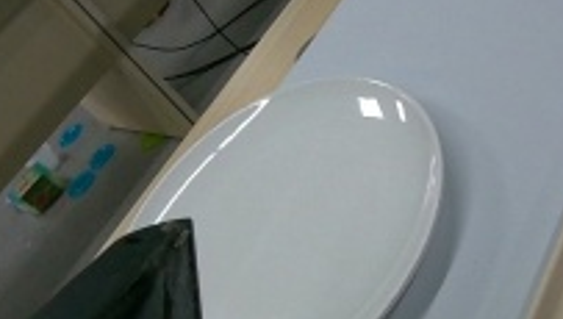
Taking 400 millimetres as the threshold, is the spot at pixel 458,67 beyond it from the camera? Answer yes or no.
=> No.
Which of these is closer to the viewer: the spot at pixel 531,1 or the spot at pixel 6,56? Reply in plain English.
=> The spot at pixel 531,1 is closer to the camera.
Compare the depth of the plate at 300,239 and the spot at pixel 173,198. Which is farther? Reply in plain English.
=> My answer is the spot at pixel 173,198.
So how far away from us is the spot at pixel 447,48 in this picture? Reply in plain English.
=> About 345 millimetres from the camera.
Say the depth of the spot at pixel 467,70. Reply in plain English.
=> The depth is 323 millimetres.
